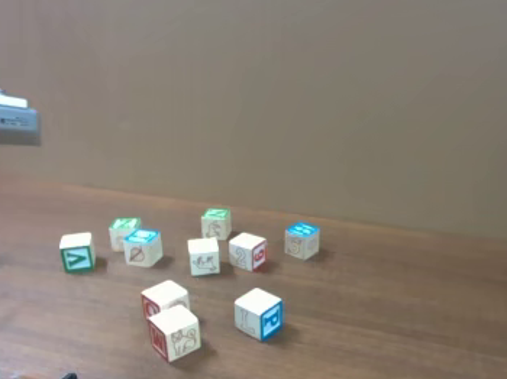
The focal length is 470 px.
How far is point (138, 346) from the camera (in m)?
0.389
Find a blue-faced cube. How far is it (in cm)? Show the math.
Position in the image: (258, 305)
Opposite edges: (235, 302), (281, 325)
Size in the image = sqrt((281 - 235)^2 + (325 - 302)^2) = 51 px
Real size: about 4.5 cm
Distance from the camera = focal length * real size / size in the image = 470 * 4.5 / 51 = 41.5 cm
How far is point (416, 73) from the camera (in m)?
0.548
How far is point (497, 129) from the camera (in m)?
0.551
